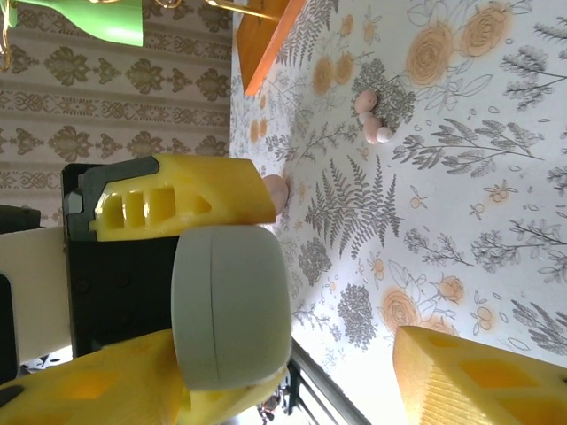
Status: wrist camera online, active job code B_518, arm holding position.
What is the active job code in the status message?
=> B_518
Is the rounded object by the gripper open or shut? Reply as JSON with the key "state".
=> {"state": "shut"}
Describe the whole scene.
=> A gripper with yellow fingers is next to a smooth, whitish rounded case, above a white surface printed with grey leaves and orange flowers. A few small peach-pink pieces lie on the surface. Beige wallpaper with a brown pattern, part of a green object and an orange wooden item are near the edges of the view.
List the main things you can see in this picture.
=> Yellow gripper fingers, whitish rounded case, small pinkish pieces, floral surface, patterned wallpaper, green object, orange wooden object
So how far away from us is point (12, 312) in this picture? In meters, please. Return JSON.
=> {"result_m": 0.12}
